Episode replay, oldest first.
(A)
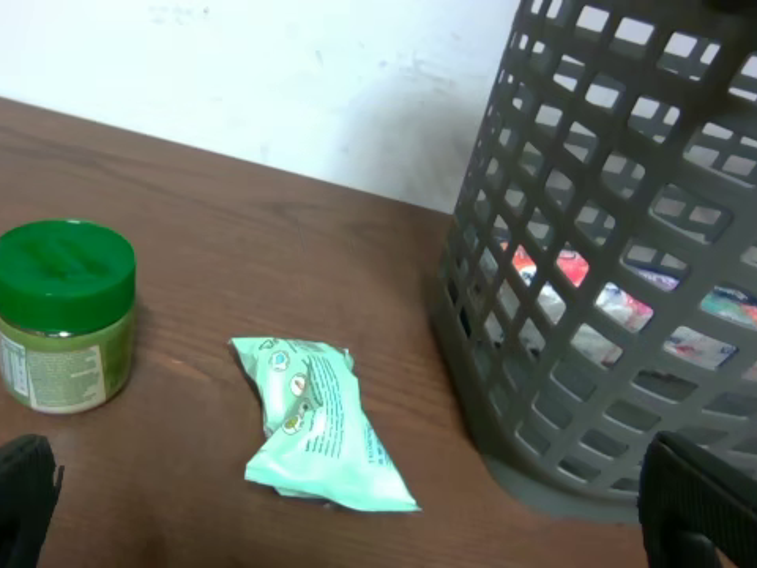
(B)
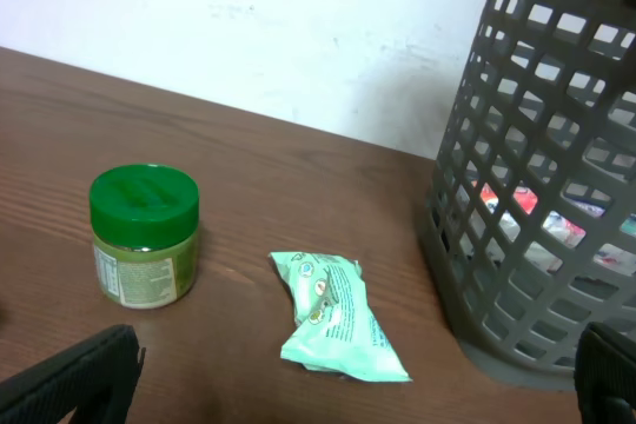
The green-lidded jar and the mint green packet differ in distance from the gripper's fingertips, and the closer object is the mint green packet.
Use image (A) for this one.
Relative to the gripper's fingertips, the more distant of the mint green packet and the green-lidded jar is the green-lidded jar.
